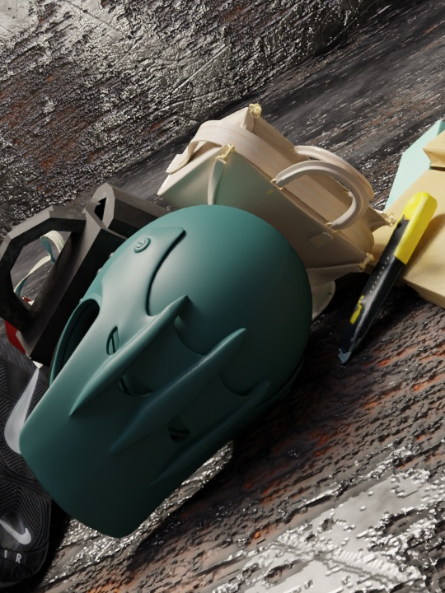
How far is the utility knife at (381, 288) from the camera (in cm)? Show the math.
Opposite edges: (428, 193), (342, 364)
Actual size parallel to the image plane ~ 16.3 cm
Apparent size = sqrt((428 - 342)**2 + (364 - 193)**2) = 191 px
Focal length ~ 760 px
Depth = focal length * actual size / apparent size = 760 * 16.3 / 191 = 64.9 cm
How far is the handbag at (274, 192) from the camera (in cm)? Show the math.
Opposite edges: (179, 153), (370, 259)
Actual size parallel to the image plane ~ 19.6 cm
Apparent size = sqrt((370 - 179)**2 + (259 - 153)**2) = 218 px
Depth = focal length * actual size / apparent size = 760 * 19.6 / 218 = 68.3 cm
